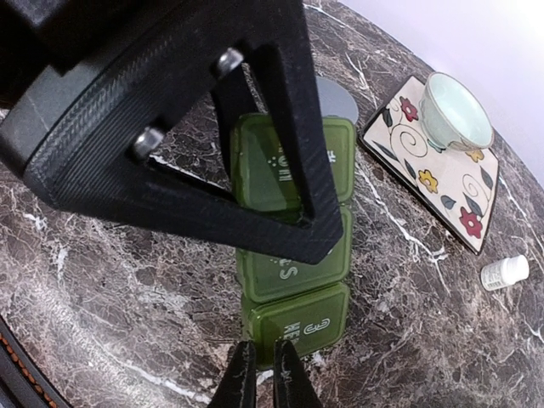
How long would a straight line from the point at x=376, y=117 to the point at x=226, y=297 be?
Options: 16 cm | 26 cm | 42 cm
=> 26 cm
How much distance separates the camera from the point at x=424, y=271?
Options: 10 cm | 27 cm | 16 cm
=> 27 cm
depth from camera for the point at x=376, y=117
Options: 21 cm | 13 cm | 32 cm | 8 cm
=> 32 cm
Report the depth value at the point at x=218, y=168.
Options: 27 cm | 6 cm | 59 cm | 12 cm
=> 27 cm
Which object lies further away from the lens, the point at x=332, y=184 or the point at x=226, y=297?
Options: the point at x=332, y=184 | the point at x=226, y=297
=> the point at x=226, y=297
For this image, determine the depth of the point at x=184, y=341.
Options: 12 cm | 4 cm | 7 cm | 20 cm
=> 20 cm
